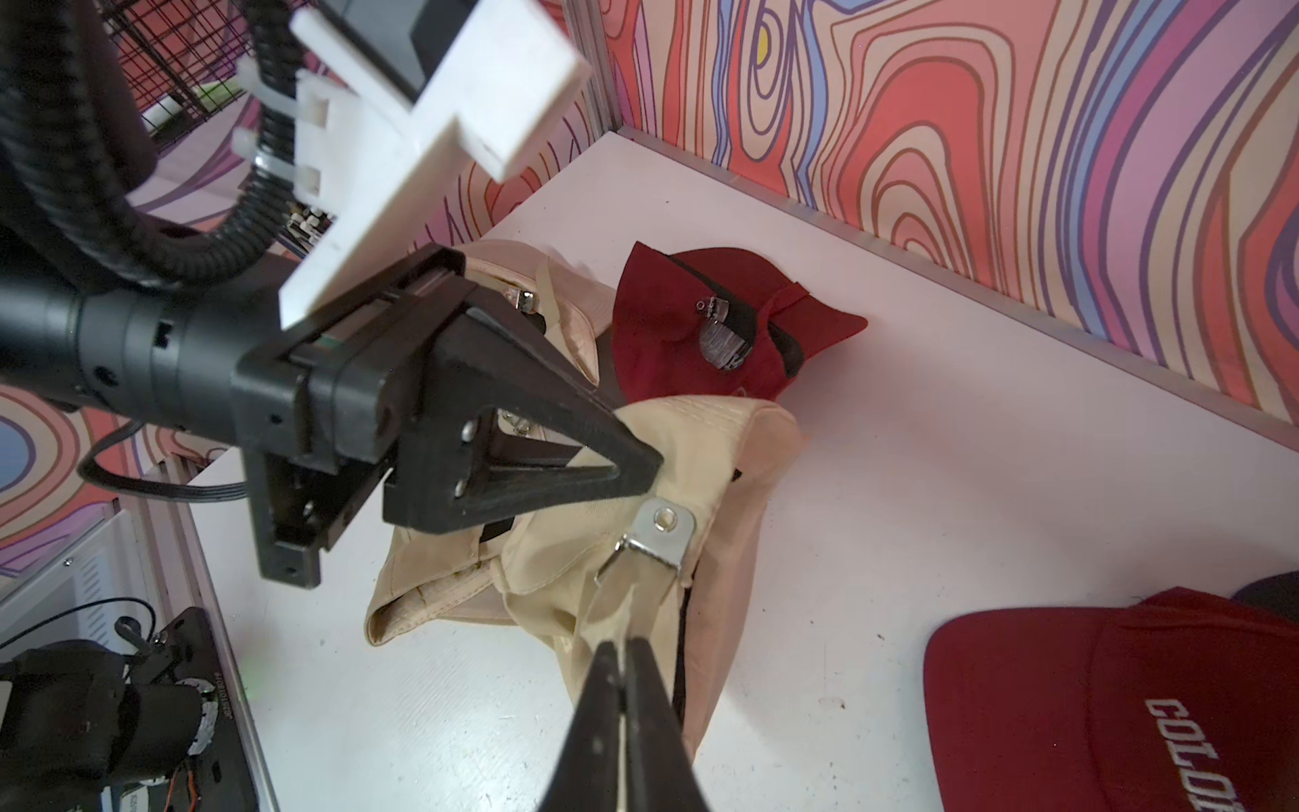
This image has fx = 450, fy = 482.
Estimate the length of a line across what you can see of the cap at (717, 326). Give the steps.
Real span: about 20.7 cm
Opposite edges: (613, 320), (853, 334)
Span in pixels = sqrt((853 - 613)^2 + (334 - 320)^2) = 240 px
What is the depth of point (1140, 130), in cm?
31.8
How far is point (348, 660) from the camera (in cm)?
39.3
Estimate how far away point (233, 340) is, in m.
0.117
